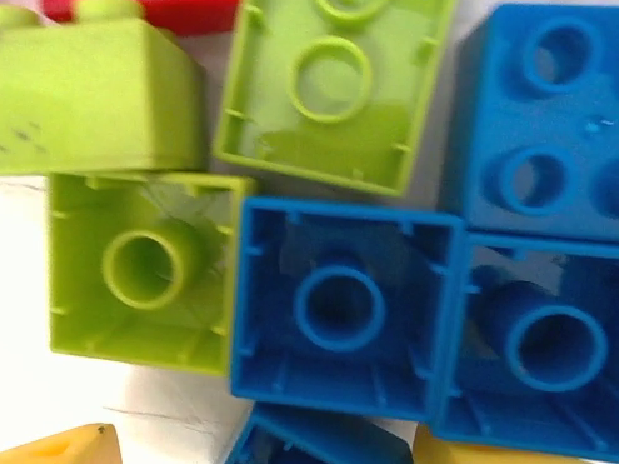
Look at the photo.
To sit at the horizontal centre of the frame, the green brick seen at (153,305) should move right.
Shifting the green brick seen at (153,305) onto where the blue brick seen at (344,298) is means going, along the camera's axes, 3.3cm right, 0.1cm up and 0.7cm forward.
